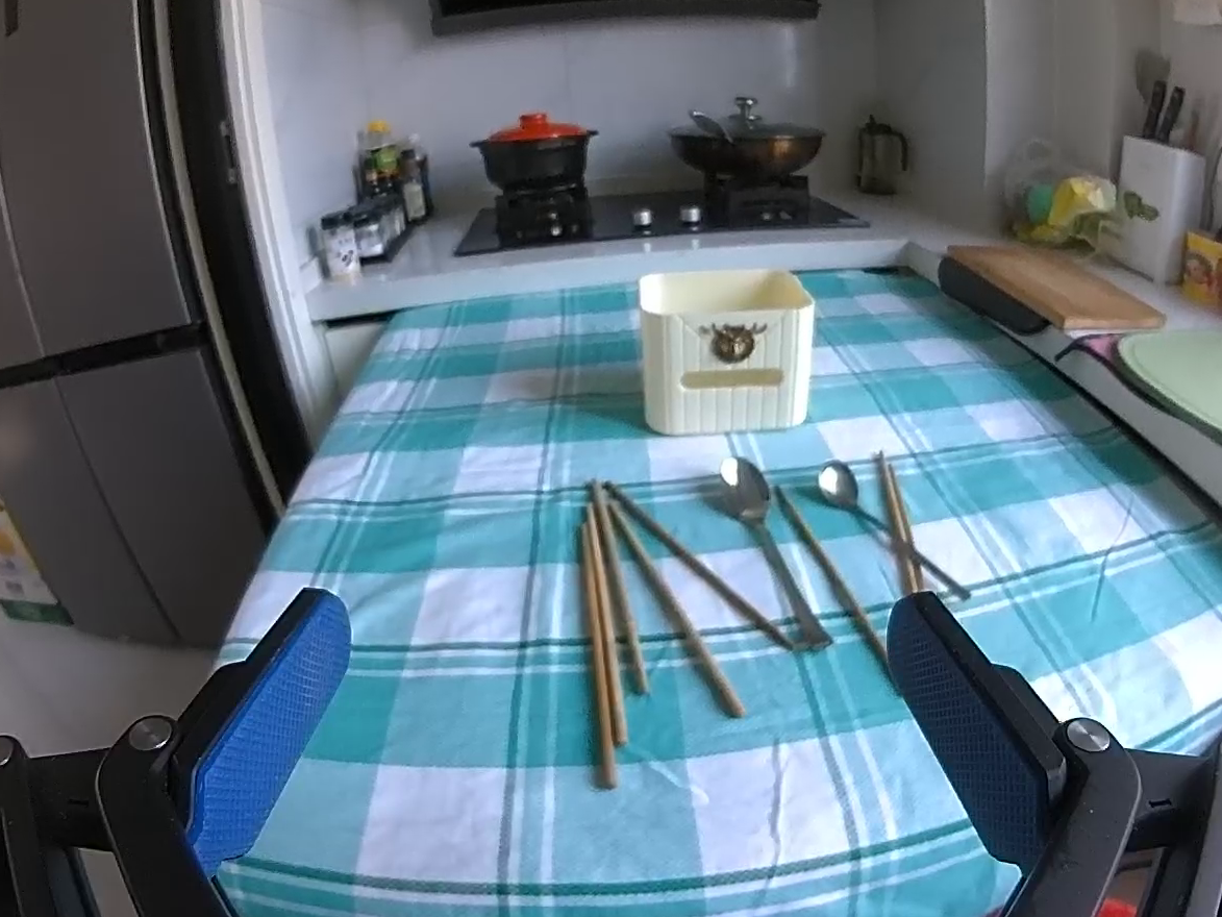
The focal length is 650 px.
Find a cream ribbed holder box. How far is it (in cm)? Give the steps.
Position in the image: (726, 341)
Edge pixels: (642, 355), (810, 348)
Span in the image = √((810 - 642)² + (355 - 348)²) = 168 px
Actual span ≈ 15.7 cm
Depth = focal length · actual span / span in the image = 650 · 15.7 / 168 = 60.7 cm
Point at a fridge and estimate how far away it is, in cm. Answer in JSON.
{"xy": [107, 440], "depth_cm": 98.1}
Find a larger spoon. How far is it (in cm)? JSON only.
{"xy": [744, 481], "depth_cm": 51.7}
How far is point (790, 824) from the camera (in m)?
0.272
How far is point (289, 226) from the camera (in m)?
0.899
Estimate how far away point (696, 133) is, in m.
1.127
